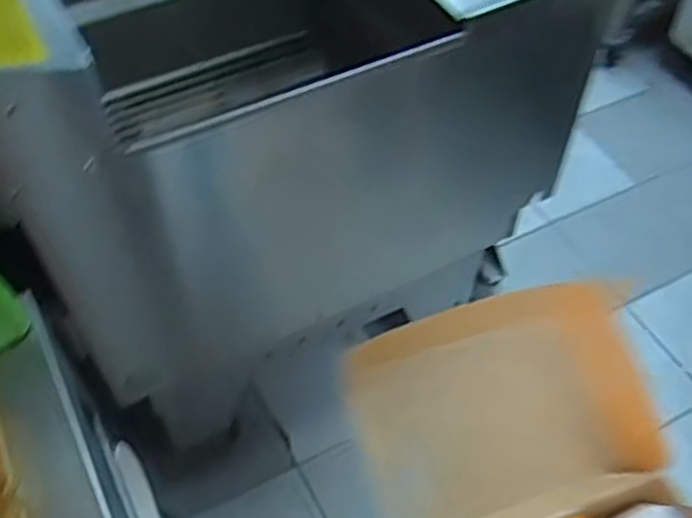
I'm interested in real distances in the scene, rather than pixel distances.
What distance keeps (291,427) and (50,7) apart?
977 millimetres

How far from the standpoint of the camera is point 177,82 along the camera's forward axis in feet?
4.674

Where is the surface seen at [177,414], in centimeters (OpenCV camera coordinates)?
(-31.4, 29.4, 137.1)

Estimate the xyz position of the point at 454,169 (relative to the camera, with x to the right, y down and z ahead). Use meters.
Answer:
(0.214, -0.171, 1.505)

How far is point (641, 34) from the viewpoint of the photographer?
2.372 metres

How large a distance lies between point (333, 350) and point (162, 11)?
0.735 m

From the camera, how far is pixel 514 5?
108.0 cm

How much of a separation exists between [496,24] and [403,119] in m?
0.268

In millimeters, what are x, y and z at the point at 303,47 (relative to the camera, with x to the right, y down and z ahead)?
(-76, -370, 1374)

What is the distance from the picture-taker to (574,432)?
47.8 centimetres

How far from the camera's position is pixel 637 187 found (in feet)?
6.833

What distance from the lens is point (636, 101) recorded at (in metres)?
2.300

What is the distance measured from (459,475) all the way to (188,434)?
1007mm

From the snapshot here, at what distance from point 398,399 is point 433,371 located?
29 millimetres

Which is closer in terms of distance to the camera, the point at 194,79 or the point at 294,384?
the point at 194,79

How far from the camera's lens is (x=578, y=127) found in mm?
2224

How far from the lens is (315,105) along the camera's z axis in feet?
4.525

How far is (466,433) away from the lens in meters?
0.468

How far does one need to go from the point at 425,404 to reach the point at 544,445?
8.4cm
